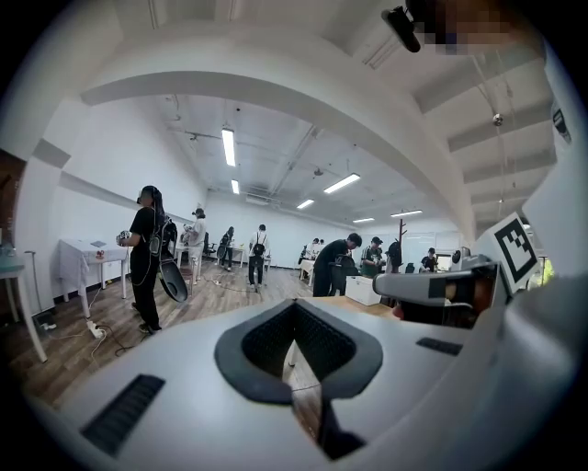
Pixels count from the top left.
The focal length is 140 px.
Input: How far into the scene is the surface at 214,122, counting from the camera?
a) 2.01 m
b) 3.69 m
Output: a)
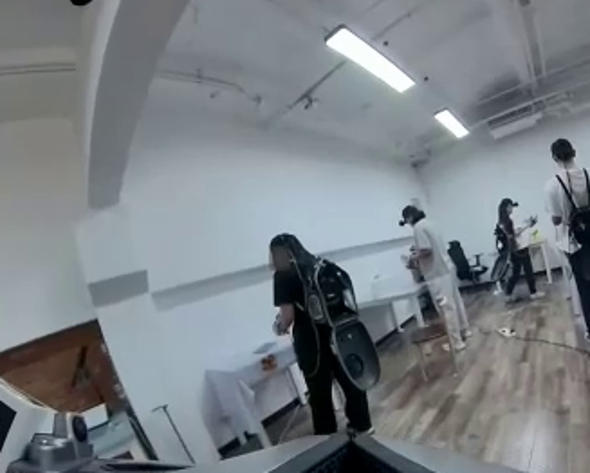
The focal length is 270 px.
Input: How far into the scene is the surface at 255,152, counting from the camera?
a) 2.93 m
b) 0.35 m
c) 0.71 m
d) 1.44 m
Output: a)
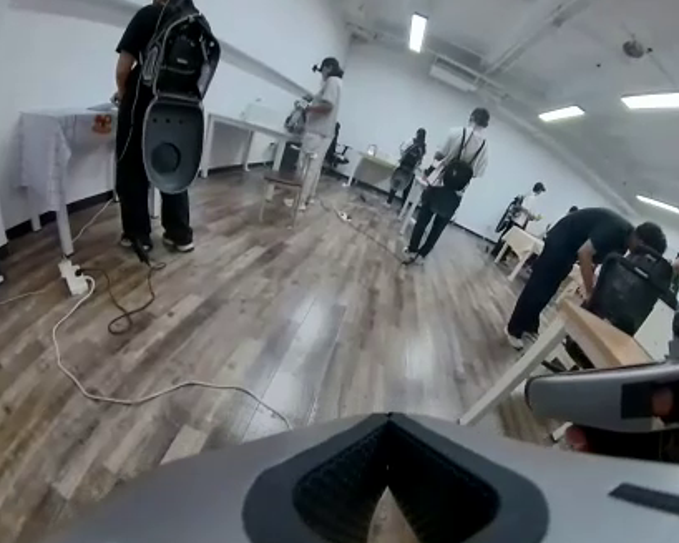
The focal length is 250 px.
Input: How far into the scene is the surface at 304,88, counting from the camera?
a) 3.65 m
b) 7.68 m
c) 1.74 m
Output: a)
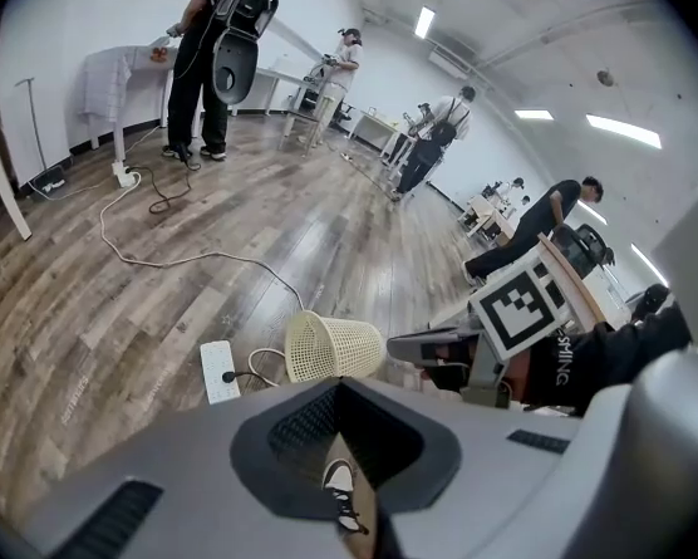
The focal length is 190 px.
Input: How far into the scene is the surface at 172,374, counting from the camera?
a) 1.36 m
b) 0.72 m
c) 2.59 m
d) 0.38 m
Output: d)
